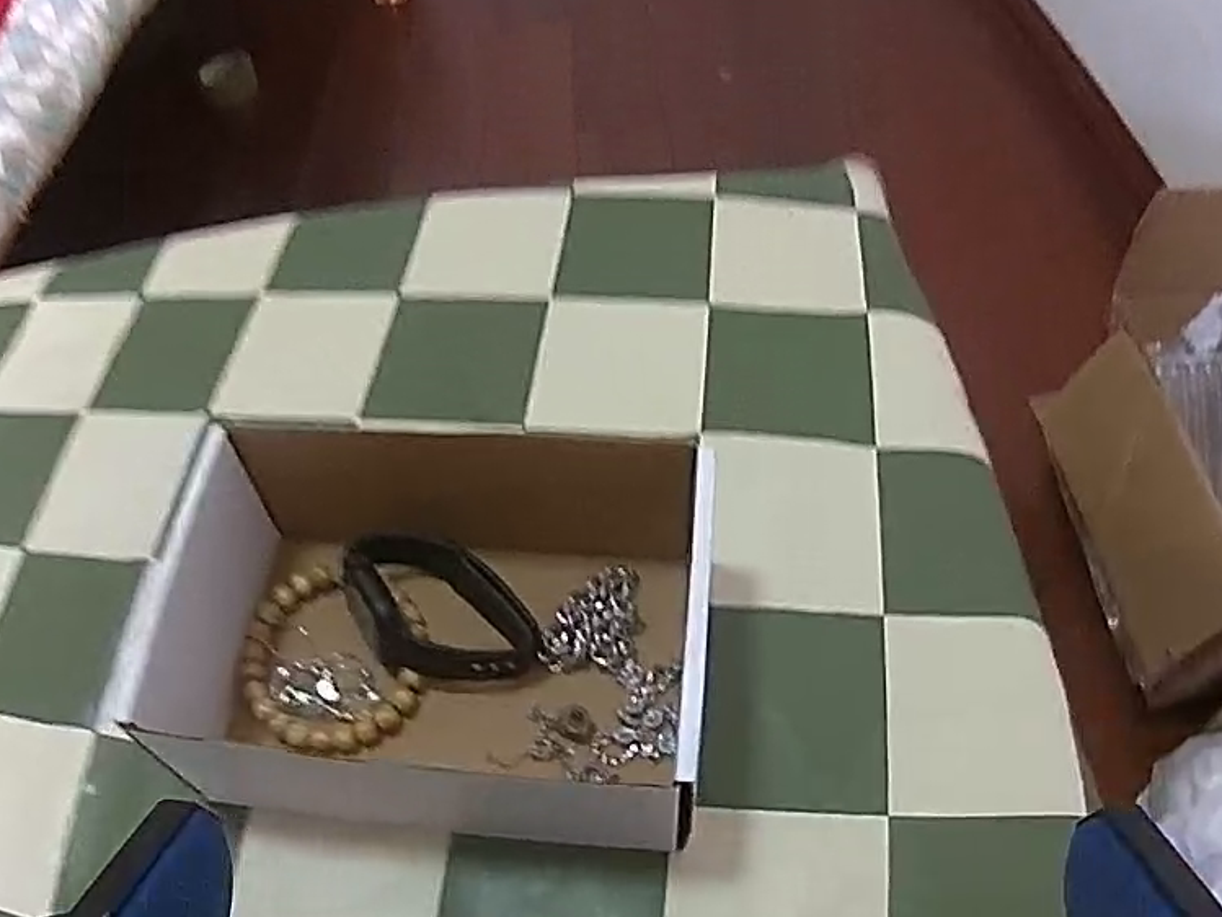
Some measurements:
**Question:** I'd like to know the width of the black wristband. Use centimetres. Number only.
**Answer:** 6.9

**Question:** Compare the black wristband with the small cardboard box near (x=1164, y=552): which one is closer to the camera?
**Answer:** black wristband

